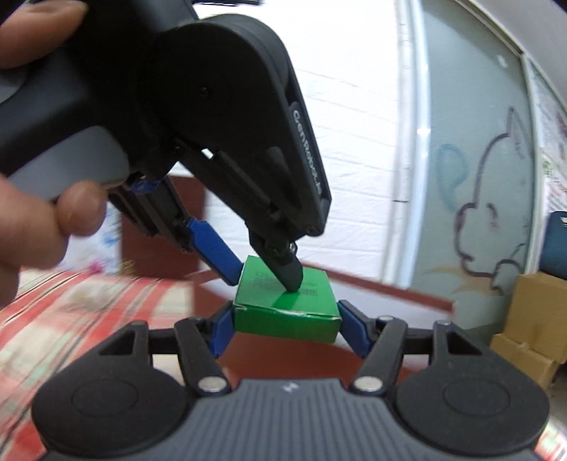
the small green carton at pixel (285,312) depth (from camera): 12.2 centimetres
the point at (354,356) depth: 17.9 centimetres
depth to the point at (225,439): 3.9 centimetres
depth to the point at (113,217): 49.8 centimetres
